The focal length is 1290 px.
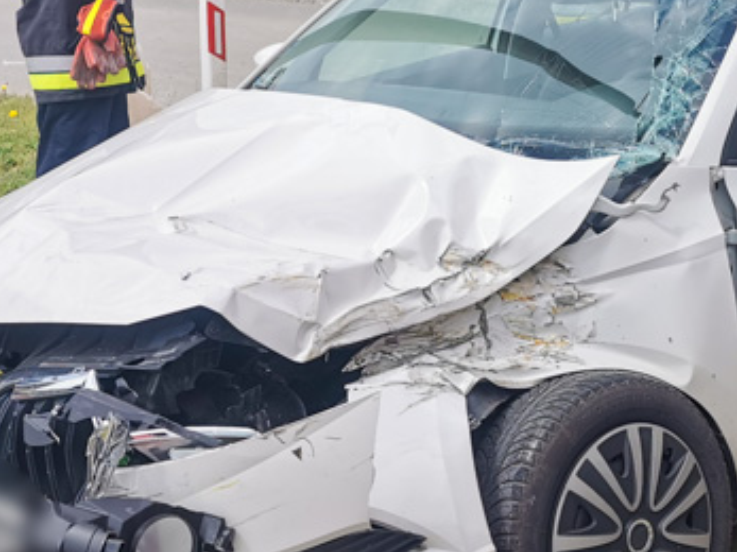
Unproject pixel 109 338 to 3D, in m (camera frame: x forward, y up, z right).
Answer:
(2.82, -0.13, -0.54)

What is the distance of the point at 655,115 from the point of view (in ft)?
10.4

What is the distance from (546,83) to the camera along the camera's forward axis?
3.38 metres

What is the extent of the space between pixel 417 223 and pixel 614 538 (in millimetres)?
790

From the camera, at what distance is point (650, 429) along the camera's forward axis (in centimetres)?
279

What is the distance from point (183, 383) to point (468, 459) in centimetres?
66

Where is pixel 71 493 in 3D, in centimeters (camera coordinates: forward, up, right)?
(261, -41, -56)

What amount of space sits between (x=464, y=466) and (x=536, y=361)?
30 centimetres

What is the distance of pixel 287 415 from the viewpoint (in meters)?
2.78

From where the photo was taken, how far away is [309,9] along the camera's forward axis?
14.8 metres

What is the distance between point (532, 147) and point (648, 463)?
2.77 ft

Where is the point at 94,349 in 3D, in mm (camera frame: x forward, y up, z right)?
(2816, -149, -568)

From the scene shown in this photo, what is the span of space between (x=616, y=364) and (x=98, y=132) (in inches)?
132

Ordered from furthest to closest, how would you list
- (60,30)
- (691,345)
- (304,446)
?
1. (60,30)
2. (691,345)
3. (304,446)

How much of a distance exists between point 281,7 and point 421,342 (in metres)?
12.7

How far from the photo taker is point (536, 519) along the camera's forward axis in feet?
8.60

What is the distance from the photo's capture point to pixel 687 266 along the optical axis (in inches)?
115

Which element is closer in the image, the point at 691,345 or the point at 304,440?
the point at 304,440

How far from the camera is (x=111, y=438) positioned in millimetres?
2502

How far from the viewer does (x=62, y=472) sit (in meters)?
2.60

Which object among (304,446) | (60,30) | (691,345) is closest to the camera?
(304,446)

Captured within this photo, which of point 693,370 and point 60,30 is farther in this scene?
point 60,30
